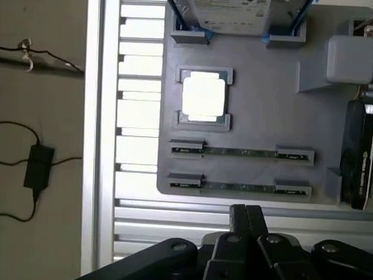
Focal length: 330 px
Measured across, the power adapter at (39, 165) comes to 9.4 cm.
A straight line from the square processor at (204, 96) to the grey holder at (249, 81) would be 5.1 cm long.
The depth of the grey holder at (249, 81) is 33.8 cm.
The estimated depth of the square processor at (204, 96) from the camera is 32.7 cm.
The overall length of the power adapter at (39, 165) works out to 18.6 cm.
